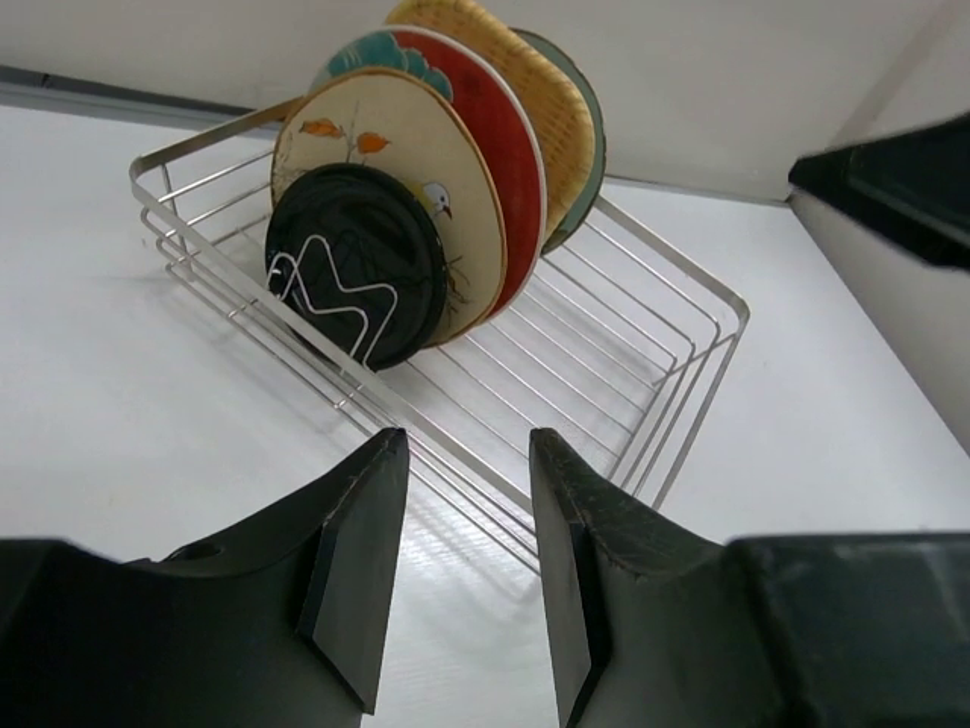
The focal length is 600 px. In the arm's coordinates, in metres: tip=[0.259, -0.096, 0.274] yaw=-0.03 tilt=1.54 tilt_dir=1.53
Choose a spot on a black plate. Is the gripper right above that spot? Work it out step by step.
Black plate: at (379, 231)
Where the gripper would land: (333, 659)
Error right in the image ~ -0.020 m (measured in the arm's xy plane; from this camera angle, the point appears right of the landing spot)
Error up in the image ~ 0.247 m
Image right, in the arm's axes = (cos(yaw), sin(yaw)) = (cos(-0.03), sin(-0.03)) = (1.000, -0.030)
Image up, in the arm's axes = (-sin(yaw), cos(yaw)) = (0.030, 1.000)
Move = error right * image right + error up * image up = -0.020 * (1.000, -0.030) + 0.247 * (0.030, 1.000) = (-0.013, 0.248) m
Goal = tip + move = (0.259, -0.096) + (-0.013, 0.248) = (0.246, 0.152) m
Length of the move = sqrt((-0.013)**2 + 0.248**2) = 0.248 m
Lined up (within 0.02 m)? 0.248 >= 0.02, so no
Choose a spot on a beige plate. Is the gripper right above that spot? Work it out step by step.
Beige plate: at (382, 120)
Where the gripper would land: (333, 659)
Error right in the image ~ -0.034 m (measured in the arm's xy plane; from this camera angle, the point appears right of the landing spot)
Error up in the image ~ 0.293 m
Image right, in the arm's axes = (cos(yaw), sin(yaw)) = (cos(-0.03), sin(-0.03)) = (1.000, -0.030)
Image up, in the arm's axes = (-sin(yaw), cos(yaw)) = (0.030, 1.000)
Move = error right * image right + error up * image up = -0.034 * (1.000, -0.030) + 0.293 * (0.030, 1.000) = (-0.025, 0.294) m
Goal = tip + move = (0.259, -0.096) + (-0.025, 0.294) = (0.234, 0.198) m
Length of the move = sqrt((-0.025)**2 + 0.294**2) = 0.295 m
Lined up (within 0.02 m)? 0.295 >= 0.02, so no
